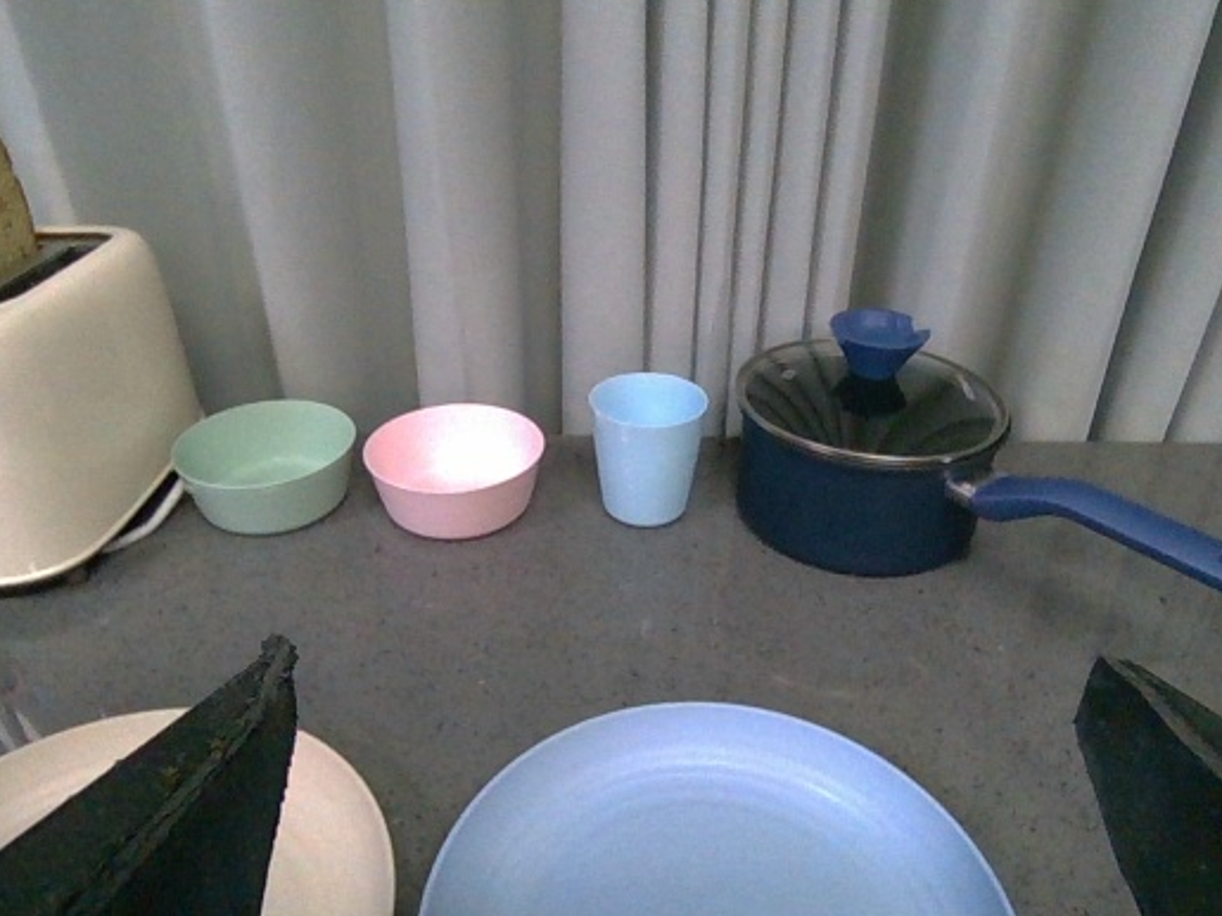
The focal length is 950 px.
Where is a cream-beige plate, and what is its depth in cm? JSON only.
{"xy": [331, 843], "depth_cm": 38.2}
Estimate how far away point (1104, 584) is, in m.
0.571
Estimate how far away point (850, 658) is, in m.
0.514
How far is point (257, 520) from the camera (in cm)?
59.6
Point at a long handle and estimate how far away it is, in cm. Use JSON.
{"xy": [1137, 539], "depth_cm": 45.8}
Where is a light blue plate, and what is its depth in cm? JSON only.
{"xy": [722, 874], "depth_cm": 38.8}
